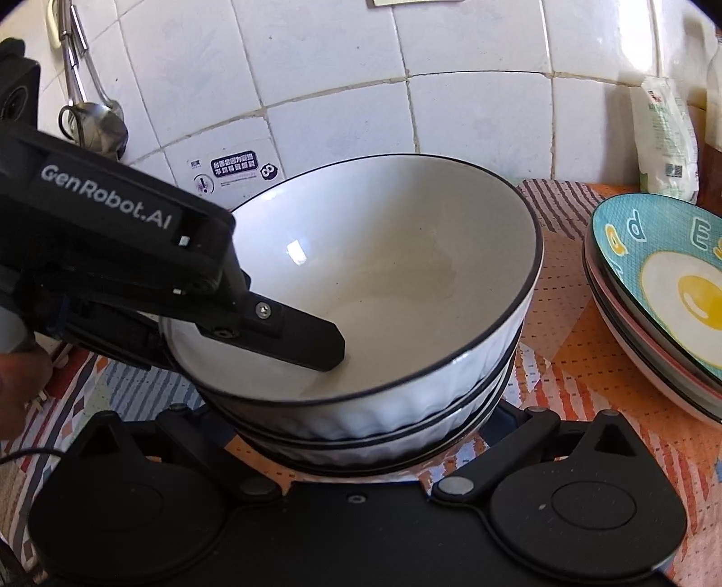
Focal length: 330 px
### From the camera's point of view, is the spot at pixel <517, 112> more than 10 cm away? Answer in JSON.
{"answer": true}

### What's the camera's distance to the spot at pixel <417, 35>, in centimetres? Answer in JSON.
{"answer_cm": 24}

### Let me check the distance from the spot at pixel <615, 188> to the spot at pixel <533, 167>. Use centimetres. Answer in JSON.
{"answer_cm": 11}

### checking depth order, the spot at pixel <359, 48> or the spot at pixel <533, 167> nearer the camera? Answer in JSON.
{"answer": "spot at pixel <359, 48>"}

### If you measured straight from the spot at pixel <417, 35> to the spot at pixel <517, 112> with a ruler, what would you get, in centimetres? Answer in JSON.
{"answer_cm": 13}

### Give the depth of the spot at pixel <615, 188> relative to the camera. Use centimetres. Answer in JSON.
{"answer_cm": 29}

